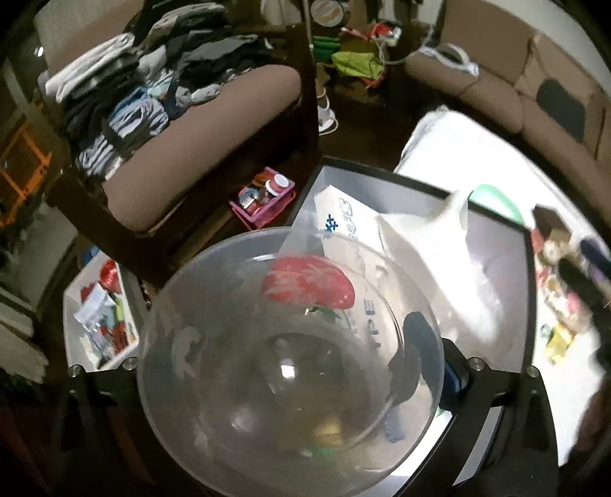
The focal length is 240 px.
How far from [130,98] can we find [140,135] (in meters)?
0.113

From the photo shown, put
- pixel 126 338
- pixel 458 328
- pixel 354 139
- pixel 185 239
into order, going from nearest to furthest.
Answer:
pixel 458 328
pixel 126 338
pixel 185 239
pixel 354 139

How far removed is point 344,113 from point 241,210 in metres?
0.859

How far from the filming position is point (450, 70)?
0.679 m

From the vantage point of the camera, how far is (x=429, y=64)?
715 millimetres

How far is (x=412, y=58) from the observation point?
749mm

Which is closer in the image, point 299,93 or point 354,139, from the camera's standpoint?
point 299,93

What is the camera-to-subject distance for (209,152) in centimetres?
53.7

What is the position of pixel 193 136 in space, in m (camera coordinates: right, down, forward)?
(-0.276, -0.275, 0.498)

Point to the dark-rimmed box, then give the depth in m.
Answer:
(493, 214), 0.211 m

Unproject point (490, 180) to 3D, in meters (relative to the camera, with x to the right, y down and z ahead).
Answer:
(0.395, -0.139, 0.368)

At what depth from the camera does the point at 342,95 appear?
125.3 cm

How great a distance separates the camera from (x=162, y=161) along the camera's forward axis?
46.9cm

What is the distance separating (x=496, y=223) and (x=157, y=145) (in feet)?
2.273

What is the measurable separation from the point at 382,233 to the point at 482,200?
26.8 cm

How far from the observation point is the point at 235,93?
555mm

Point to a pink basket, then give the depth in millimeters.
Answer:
(262, 195), 781 millimeters

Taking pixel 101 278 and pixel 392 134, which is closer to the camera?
pixel 101 278

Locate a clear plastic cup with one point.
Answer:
(290, 343)

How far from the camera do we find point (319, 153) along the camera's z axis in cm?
100.8
